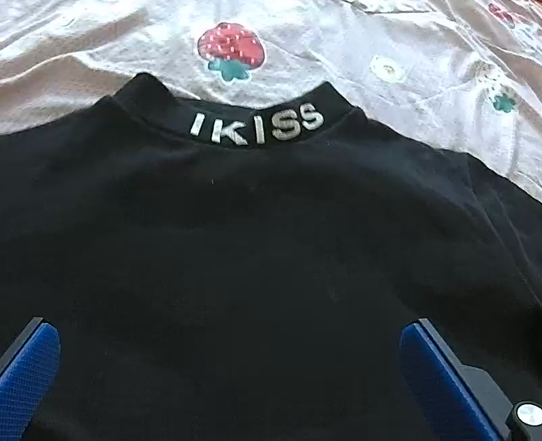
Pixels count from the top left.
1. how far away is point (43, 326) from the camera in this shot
Somewhere near 10.0 cm.
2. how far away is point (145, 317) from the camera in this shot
Somewhere near 19.5 cm.
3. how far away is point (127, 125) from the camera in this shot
Somewhere near 23.8 cm.
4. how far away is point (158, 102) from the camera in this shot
Somewhere near 25.3 cm.
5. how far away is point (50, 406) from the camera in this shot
Somewhere near 15.5 cm.
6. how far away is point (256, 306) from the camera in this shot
Somewhere near 21.1 cm.
